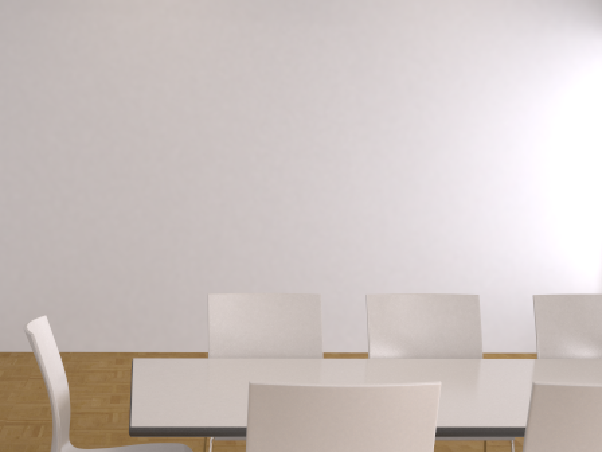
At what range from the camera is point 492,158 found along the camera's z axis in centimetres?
957

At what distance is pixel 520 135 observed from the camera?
959 cm

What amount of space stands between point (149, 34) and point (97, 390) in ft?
9.77

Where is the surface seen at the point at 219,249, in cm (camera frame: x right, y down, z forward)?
(-64, 18, 932)

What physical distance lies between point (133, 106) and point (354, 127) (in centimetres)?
172

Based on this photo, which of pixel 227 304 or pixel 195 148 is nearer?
pixel 227 304

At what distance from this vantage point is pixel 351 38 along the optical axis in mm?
9373

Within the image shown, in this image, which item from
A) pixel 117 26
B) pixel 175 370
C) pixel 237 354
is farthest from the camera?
pixel 117 26

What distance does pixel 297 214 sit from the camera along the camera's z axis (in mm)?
9383

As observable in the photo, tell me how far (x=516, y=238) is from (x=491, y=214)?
28 centimetres

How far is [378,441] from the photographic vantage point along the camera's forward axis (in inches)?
117

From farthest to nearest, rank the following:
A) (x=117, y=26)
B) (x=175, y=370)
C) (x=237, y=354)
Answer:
(x=117, y=26), (x=237, y=354), (x=175, y=370)

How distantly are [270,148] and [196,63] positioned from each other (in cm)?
87

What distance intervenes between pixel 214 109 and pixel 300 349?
4.60 meters

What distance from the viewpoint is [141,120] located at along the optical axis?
30.1 feet

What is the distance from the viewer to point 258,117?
9308mm

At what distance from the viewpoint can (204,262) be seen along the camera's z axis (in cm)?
931

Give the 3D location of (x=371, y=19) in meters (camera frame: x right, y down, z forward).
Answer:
(0.54, -1.60, 9.39)

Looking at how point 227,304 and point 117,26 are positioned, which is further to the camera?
point 117,26

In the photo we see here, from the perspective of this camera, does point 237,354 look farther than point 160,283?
No

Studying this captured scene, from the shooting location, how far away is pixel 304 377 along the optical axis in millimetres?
4162

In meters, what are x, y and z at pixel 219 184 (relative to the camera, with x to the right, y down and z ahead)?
(-0.64, -0.32, 9.29)

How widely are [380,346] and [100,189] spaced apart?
4667mm
